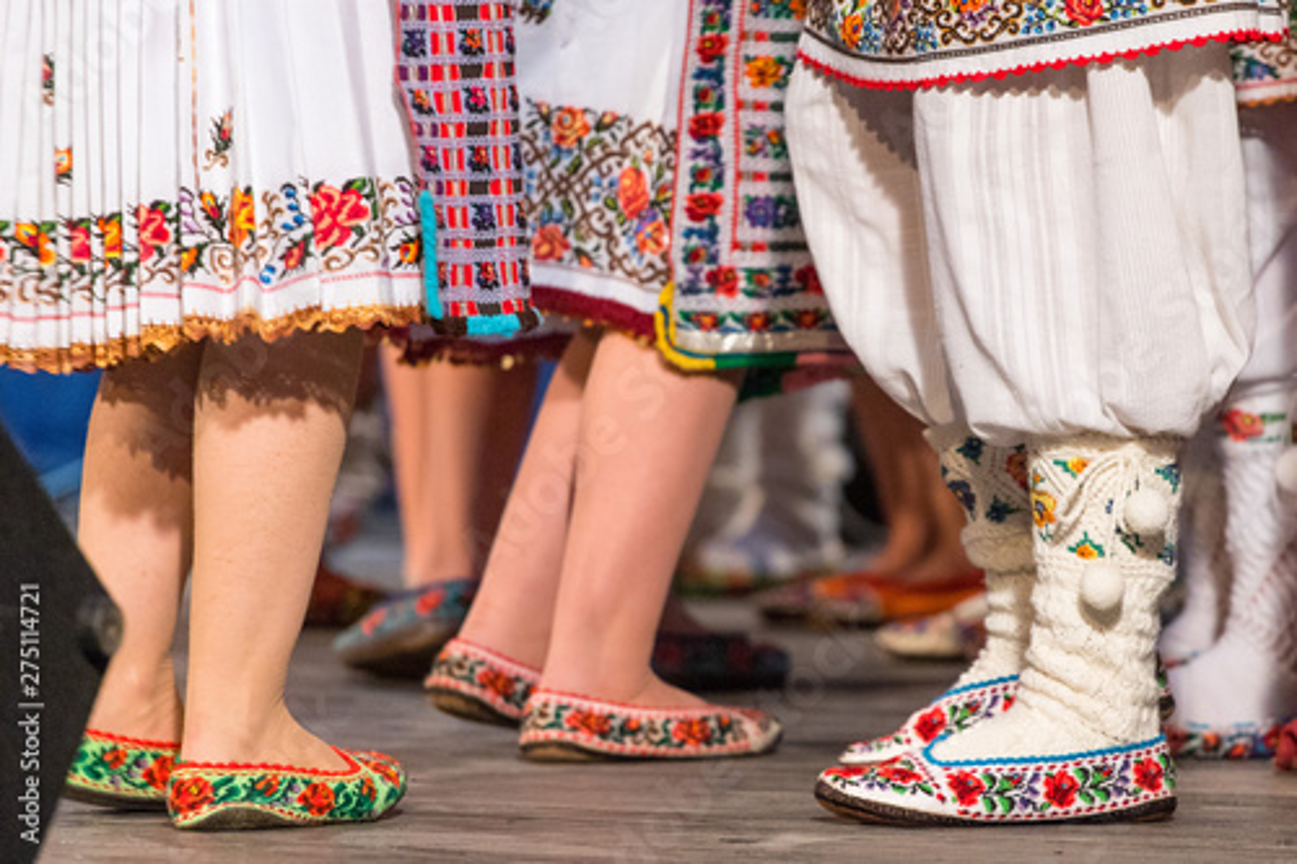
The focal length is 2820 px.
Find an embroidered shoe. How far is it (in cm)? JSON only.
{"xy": [1007, 790], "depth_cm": 205.5}
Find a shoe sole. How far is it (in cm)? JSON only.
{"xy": [942, 821], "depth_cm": 204.9}
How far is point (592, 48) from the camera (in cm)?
246.0
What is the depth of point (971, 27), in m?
2.034
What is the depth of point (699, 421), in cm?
242.9
